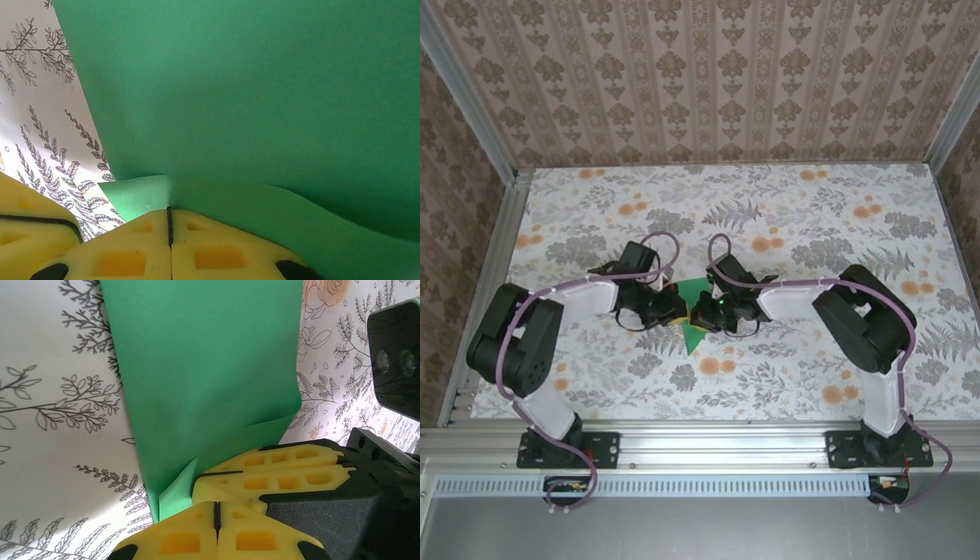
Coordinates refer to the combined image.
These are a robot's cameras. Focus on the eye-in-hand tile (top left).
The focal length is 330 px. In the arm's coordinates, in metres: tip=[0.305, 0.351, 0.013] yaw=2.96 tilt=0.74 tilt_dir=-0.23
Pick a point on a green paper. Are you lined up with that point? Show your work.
Green paper: pixel (256, 26)
Where the gripper would land if lowered straight down: (173, 223)
Offset right in the picture ≈ 0.022 m
Offset up in the picture ≈ 0.059 m
Picture right, in the arm's axes = (cos(yaw), sin(yaw)) = (cos(2.96), sin(2.96)) = (-0.984, 0.181)
Picture up, in the arm's axes = (-sin(yaw), cos(yaw)) = (-0.181, -0.984)
Move = offset right × picture right + offset up × picture up = 0.022 × (-0.984, 0.181) + 0.059 × (-0.181, -0.984) = (-0.032, -0.054) m
Goal = tip + move = (0.305, 0.351) + (-0.032, -0.054) = (0.273, 0.297) m
Distance to move = √((-0.032)² + (-0.054)²) = 0.063 m
Lined up (within 0.02 m)? 0.063 ≥ 0.02, so no
